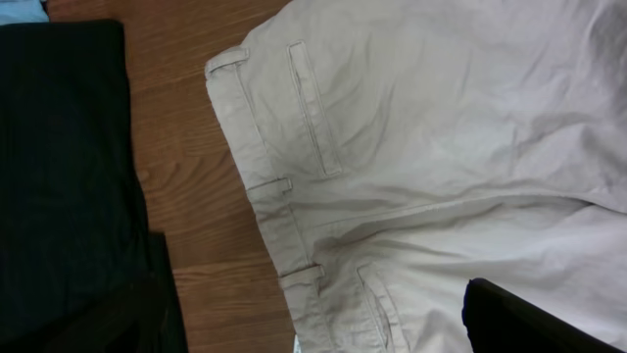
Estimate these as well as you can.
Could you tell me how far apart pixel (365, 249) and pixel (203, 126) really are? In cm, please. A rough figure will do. 23 cm
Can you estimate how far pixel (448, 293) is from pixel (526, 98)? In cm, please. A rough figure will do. 22 cm
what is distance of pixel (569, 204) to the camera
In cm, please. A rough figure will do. 33 cm
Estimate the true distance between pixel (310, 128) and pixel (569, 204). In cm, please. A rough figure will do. 28 cm
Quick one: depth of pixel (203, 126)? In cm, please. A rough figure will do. 36 cm
